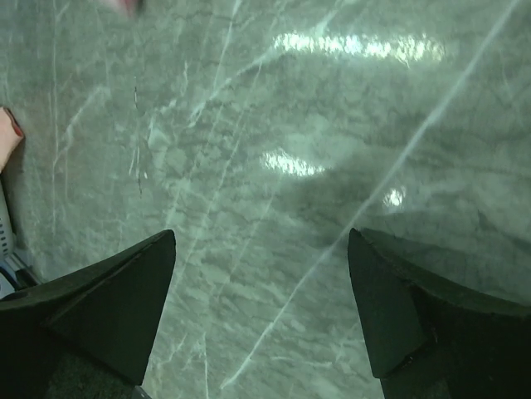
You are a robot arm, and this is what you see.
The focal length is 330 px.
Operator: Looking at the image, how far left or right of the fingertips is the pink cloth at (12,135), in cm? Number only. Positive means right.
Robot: -30.0
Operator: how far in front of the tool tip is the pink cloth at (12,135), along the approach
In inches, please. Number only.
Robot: 8.4
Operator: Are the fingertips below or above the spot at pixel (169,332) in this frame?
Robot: above
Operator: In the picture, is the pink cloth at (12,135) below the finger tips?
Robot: no
